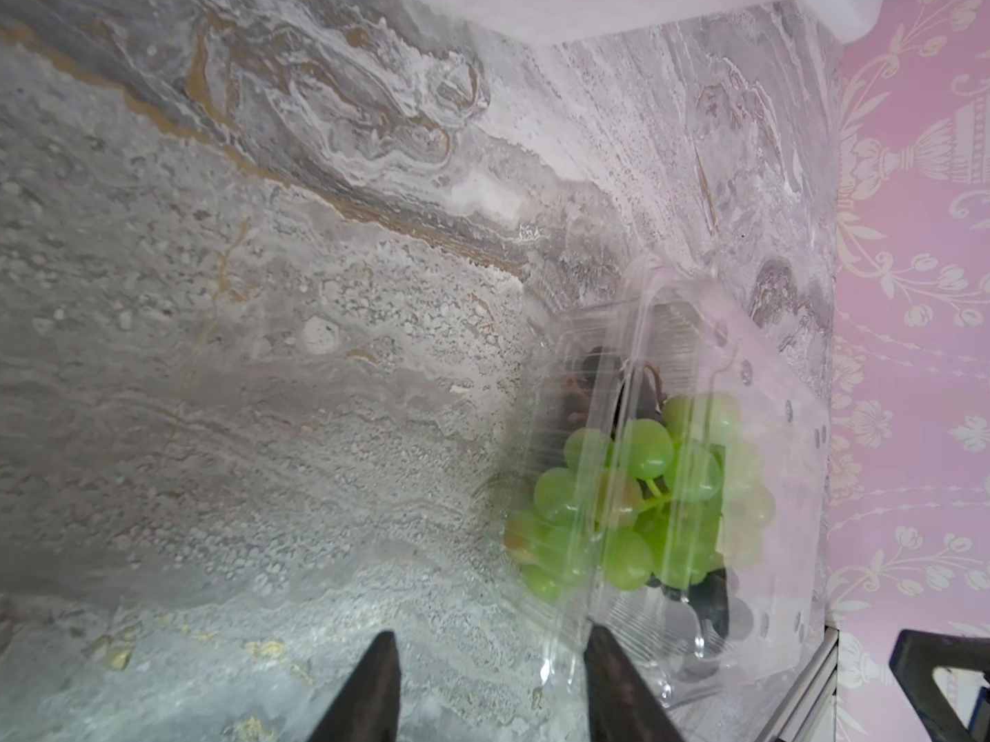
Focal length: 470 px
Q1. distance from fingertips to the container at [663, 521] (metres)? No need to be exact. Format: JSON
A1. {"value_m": 0.08}

